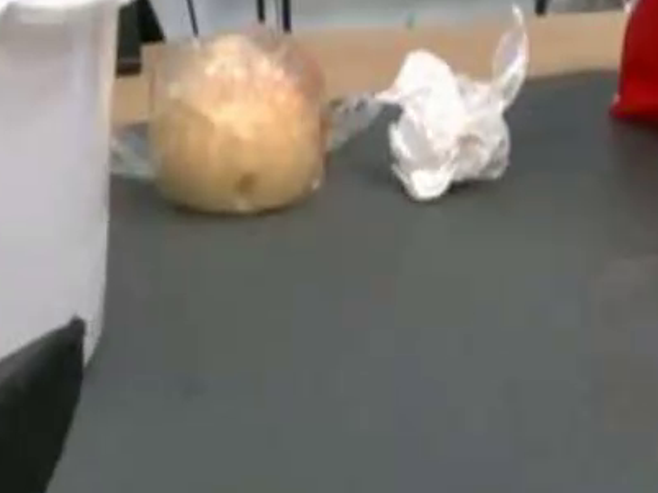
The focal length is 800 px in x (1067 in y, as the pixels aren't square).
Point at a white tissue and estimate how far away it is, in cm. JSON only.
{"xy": [452, 133], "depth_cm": 39.3}
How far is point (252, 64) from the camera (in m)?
0.365
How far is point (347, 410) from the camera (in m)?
0.244
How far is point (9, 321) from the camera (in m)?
0.208
